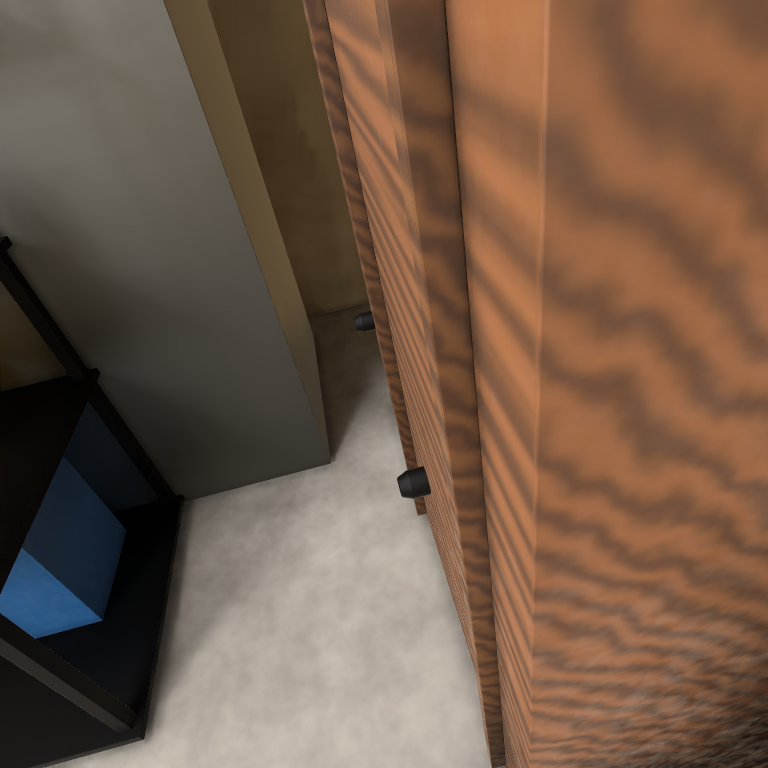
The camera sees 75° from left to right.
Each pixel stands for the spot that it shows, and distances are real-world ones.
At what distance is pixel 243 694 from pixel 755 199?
4.813 feet

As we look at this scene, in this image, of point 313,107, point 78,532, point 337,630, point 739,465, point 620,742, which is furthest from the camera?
point 313,107

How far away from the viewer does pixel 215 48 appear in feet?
5.24

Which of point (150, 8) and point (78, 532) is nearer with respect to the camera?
point (150, 8)

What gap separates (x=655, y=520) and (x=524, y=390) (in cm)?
16.5

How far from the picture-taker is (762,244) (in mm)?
226

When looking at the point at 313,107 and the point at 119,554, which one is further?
the point at 313,107

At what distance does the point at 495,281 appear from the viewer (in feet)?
0.91

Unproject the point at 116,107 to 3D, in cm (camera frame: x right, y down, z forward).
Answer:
(-57.7, -59.6, 107.7)

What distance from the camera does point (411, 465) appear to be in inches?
54.93

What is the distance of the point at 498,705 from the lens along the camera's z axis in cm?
81.7

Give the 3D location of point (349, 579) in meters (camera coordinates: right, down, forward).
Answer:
(-0.101, 0.575, 1.469)

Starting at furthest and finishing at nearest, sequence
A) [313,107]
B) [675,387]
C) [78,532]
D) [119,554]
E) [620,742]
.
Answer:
1. [313,107]
2. [119,554]
3. [78,532]
4. [620,742]
5. [675,387]

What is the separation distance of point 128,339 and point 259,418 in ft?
1.52

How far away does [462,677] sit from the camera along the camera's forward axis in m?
1.22

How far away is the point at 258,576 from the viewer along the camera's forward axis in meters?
1.53

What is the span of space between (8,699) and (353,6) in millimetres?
1762

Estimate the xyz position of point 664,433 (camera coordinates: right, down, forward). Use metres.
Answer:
(0.166, 0.029, 0.295)

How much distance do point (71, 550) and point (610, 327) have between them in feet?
5.26

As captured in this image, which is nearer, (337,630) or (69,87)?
(69,87)

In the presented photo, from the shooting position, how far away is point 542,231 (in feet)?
0.67

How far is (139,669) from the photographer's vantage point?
132.9 centimetres

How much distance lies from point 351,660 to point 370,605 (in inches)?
5.88
